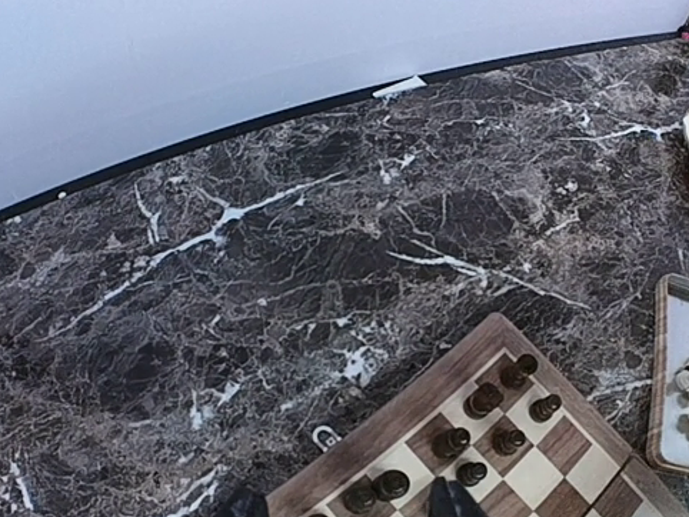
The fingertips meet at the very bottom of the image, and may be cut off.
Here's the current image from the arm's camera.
Input: Using the camera on my hand, how far up or down is the board at column 576, row 504 from where I point, in centimetres? Answer in a sentence.
Output: In the end effector frame, the vertical misalignment between the approach axis and the board at column 576, row 504 is 16.8 cm down.
Input: How far should the end effector advance along its axis to be level with the board at column 576, row 504, in centimetres? Answer in a sentence.
Output: Along where the gripper points, the separation between its tips and the board at column 576, row 504 is 10.6 cm.
Input: By how much, and which way, is the board at column 576, row 504 off to the side of the gripper, in centimetres? Answer in a sentence.
Output: The side-to-side move that centers the gripper on the board at column 576, row 504 is 14.9 cm to the right.
